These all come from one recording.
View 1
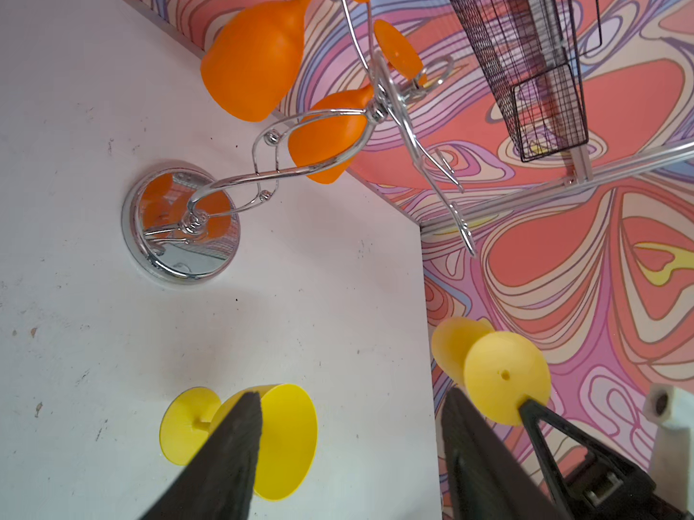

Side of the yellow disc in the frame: right.
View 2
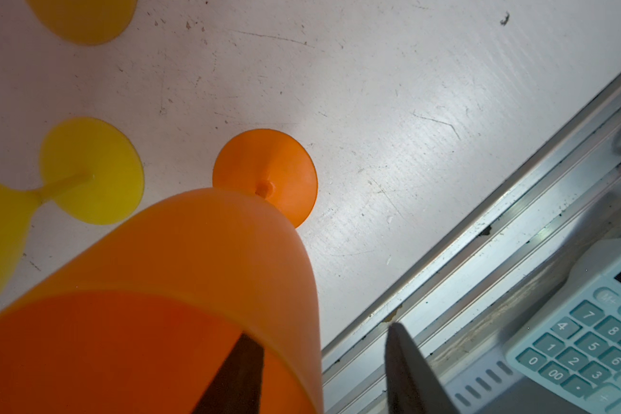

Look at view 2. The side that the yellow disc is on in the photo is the left.
